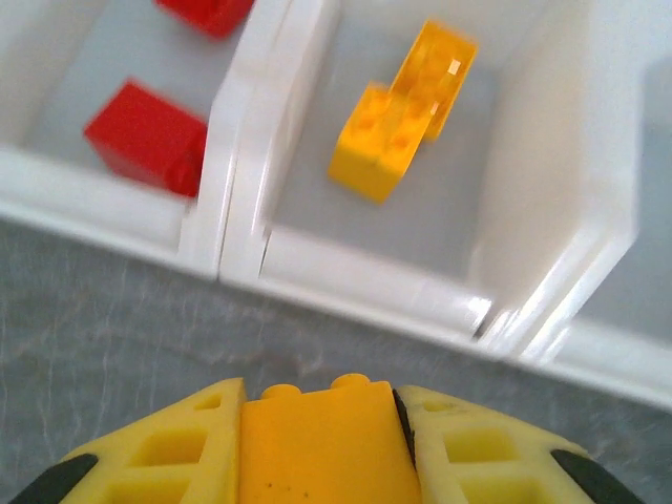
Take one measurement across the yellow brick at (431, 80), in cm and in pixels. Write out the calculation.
Actual size ≈ 3.1 cm
Opposite edges: (402, 66), (458, 94)
Apparent size = √((458 − 402)² + (94 − 66)²) = 63 px
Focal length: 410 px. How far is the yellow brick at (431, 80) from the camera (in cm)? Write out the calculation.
Depth = focal length × actual size / apparent size = 410 × 3.1 / 63 = 20.2 cm
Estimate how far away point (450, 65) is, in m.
0.21
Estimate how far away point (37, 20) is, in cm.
17.9
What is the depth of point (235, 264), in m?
0.15
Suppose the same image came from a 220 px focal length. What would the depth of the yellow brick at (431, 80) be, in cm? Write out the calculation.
Depth = focal length × actual size / apparent size = 220 × 3.1 / 63 = 10.8 cm
